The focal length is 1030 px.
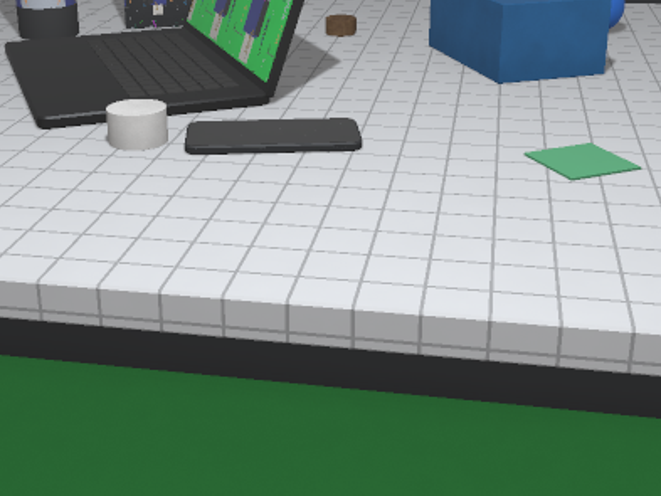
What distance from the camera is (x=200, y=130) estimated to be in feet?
2.991

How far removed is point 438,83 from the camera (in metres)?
1.087

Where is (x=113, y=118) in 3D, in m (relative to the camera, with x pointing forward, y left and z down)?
(0.879, 0.187, -0.112)

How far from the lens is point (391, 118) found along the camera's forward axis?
3.188 feet

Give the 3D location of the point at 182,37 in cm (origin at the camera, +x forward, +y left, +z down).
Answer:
(122.7, 17.8, -25.4)

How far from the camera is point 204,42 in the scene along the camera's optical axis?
1203 millimetres

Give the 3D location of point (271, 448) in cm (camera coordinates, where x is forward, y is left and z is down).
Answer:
(175.0, 9.9, 33.5)

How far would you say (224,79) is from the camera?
1.050 meters

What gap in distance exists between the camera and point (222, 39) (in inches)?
45.12

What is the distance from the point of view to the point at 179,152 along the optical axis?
34.73 inches

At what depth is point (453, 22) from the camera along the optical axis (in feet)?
3.829

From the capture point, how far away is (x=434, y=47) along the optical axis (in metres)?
1.225
